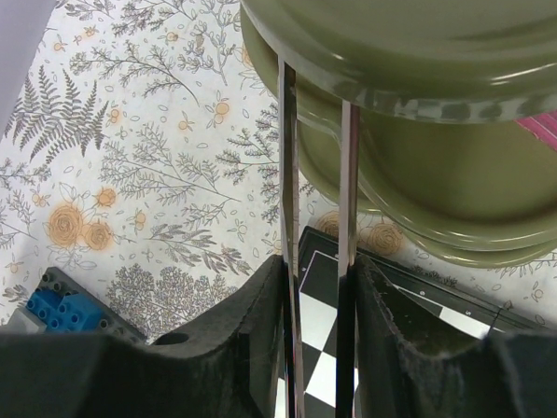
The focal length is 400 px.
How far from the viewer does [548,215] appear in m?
0.162

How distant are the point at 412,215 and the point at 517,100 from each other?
10.5 cm

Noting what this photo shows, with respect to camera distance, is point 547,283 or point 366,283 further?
point 547,283

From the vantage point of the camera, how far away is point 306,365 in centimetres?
31.7

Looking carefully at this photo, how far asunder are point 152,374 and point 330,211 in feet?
0.992

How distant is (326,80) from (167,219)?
327 mm

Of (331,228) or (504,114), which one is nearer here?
(504,114)

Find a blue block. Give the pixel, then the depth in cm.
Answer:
(66, 308), 38.1 cm

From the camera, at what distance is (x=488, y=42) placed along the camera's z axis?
74 millimetres

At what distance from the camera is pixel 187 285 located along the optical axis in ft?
1.242

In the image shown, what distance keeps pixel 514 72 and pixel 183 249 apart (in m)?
0.344

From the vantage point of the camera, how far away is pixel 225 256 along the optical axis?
36.8cm

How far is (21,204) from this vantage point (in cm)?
44.9

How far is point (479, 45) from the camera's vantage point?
0.242ft

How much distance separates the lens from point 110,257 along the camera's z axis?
408mm

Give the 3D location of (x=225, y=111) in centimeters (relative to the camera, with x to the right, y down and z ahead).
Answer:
(-4.8, -8.9, 37.8)

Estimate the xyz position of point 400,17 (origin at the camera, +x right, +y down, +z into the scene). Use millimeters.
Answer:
(25, -39, 80)

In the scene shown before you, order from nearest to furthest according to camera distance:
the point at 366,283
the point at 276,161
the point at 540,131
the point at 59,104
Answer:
the point at 366,283 → the point at 540,131 → the point at 276,161 → the point at 59,104
